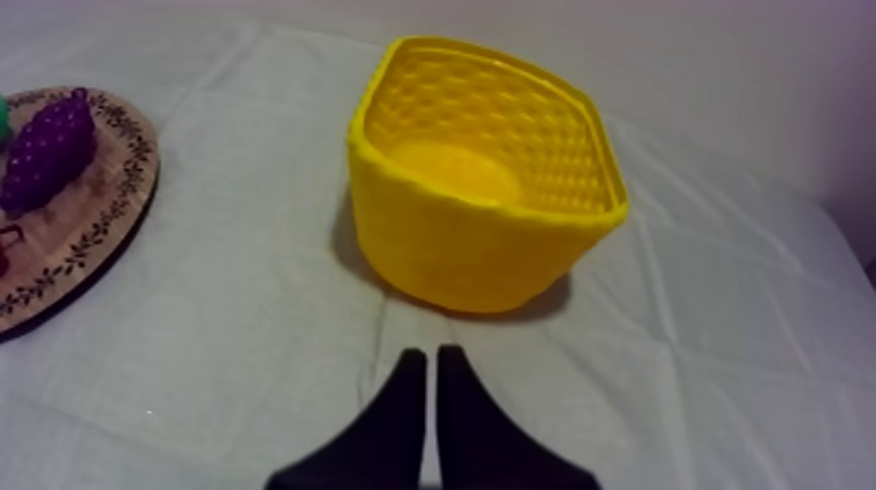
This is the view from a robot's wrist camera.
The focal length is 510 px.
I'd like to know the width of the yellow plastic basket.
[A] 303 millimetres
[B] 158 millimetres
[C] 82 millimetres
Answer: B
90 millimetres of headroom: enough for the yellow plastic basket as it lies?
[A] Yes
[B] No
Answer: B
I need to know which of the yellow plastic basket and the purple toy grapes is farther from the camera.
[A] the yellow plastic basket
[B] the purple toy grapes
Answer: A
